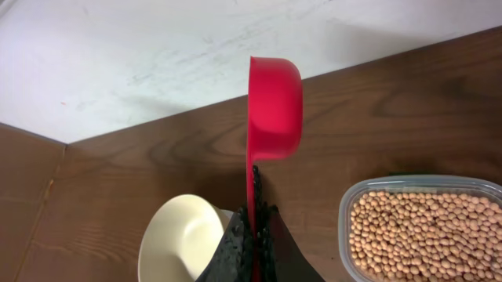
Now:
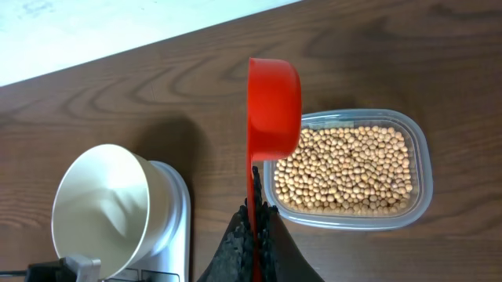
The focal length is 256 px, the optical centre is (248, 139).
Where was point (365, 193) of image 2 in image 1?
[458, 269]
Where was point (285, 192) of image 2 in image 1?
[361, 257]
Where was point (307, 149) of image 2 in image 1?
[384, 213]
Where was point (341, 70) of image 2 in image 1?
[416, 130]
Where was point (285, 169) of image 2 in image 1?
[361, 233]
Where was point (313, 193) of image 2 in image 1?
[393, 263]
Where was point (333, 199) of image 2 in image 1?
[418, 271]
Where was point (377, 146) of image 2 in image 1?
[468, 217]
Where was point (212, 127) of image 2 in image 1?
[281, 180]
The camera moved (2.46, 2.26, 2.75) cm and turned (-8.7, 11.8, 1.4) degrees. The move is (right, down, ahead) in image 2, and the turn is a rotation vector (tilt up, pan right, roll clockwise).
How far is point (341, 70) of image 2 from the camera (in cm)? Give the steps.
Same point in image 1: (416, 130)
Lens distortion: small
Without the rotation = (416, 130) rotated by (8.7, -11.8, -1.4) degrees = (350, 90)
Disparity in y = 90 - 70 = 20 px
Pixels from centre = 90 - 139 = -49 px
Depth = (focal length × move down - pixels from centre × move ahead) / disparity = (256 × 2.26 - (-49) × 2.75) / 20 = (578.56 - (-134.75)) / 20 = 713.31 / 20 = 35.7 cm
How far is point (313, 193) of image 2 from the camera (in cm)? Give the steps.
Same point in image 1: (393, 263)
Lens distortion: small
Without the rotation = (393, 263) rotated by (8.7, -11.8, -1.4) degrees = (326, 207)
Disparity in y = 207 - 193 = 14 px
Pixels from centre = 207 - 139 = 68 px
Depth = (focal length × move down - pixels from centre × move ahead) / disparity = (256 × 2.26 - 68 × 2.75) / 14 = (578.56 - 187) / 14 = 391.56 / 14 = 28.0 cm
